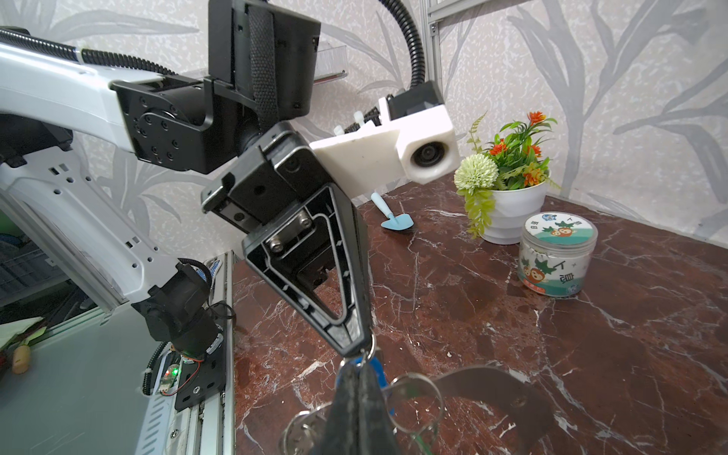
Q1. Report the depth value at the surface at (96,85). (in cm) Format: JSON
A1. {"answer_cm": 18.9}

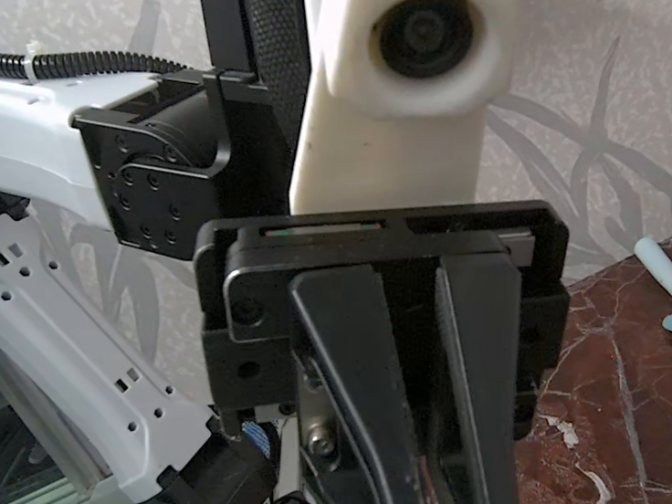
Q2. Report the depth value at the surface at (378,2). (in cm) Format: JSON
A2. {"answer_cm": 10.2}

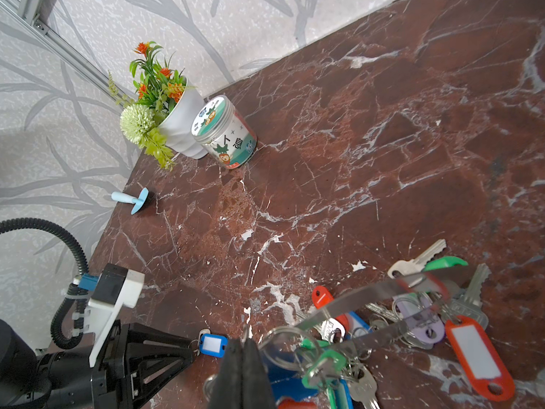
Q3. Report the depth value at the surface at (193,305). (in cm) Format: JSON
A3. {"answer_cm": 34.8}

